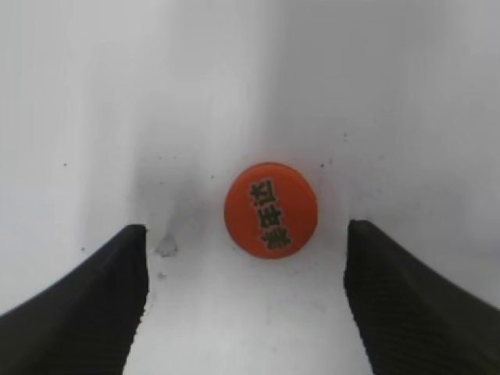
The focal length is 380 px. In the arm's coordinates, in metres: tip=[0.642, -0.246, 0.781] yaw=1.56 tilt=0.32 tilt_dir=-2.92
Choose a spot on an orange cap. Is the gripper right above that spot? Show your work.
Orange cap: at (271, 210)
Where the gripper would land: (248, 253)
Gap right in the image ~ 0.007 m
Gap up in the image ~ 0.016 m
Image right, in the arm's axes = (cos(yaw), sin(yaw)) = (cos(1.56), sin(1.56)) = (0.011, 1.000)
Image up, in the arm's axes = (-sin(yaw), cos(yaw)) = (-1.000, 0.011)
Move = gap right * image right + gap up * image up = 0.007 * (0.011, 1.000) + 0.016 * (-1.000, 0.011) = (-0.016, 0.007) m
New position = tip + move = (0.642, -0.246) + (-0.016, 0.007) = (0.626, -0.239) m
Distance to move = sqrt((-0.016)**2 + 0.007**2) = 0.017 m
Lined up (within 0.02 m)? 0.017 < 0.02, so yes
